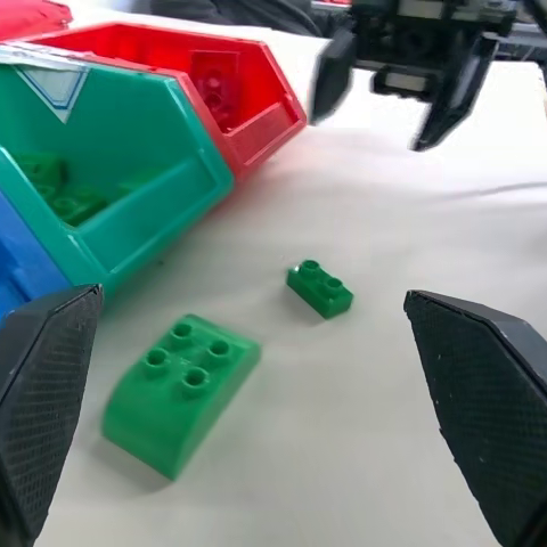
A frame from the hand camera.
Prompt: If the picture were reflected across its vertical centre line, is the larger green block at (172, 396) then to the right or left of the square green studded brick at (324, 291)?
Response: right

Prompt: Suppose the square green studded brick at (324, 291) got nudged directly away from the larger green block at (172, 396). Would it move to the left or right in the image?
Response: right

